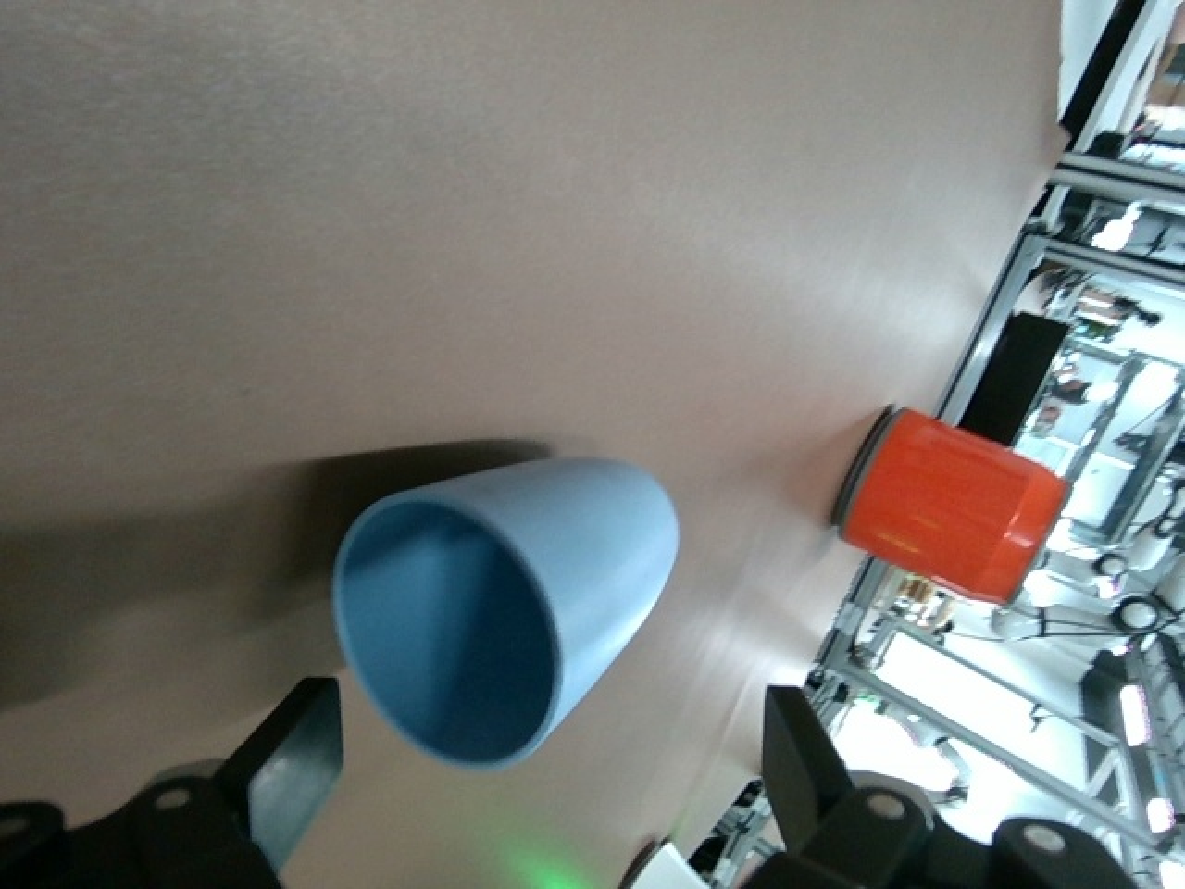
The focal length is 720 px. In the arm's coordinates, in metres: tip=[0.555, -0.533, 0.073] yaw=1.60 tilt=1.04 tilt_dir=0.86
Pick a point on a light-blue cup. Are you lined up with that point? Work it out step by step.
Light-blue cup: at (495, 588)
Spot straight below the gripper: (363, 583)
Offset right in the image ≈ 0.037 m
Offset up in the image ≈ -0.030 m
Image right, in the arm's axes = (cos(yaw), sin(yaw)) = (cos(1.60), sin(1.60)) = (-0.029, 1.000)
Image up, in the arm's axes = (-sin(yaw), cos(yaw)) = (-1.000, -0.029)
Move = offset right × image right + offset up × image up = 0.037 × (-0.029, 1.000) + (-0.030) × (-1.000, -0.029) = (0.029, 0.038) m
Target = tip + move = (0.555, -0.533) + (0.029, 0.038) = (0.584, -0.495) m
Length of the move = √(0.029² + 0.038²) = 0.048 m
Lined up (within 0.02 m)? 0.048 ≥ 0.02, so no
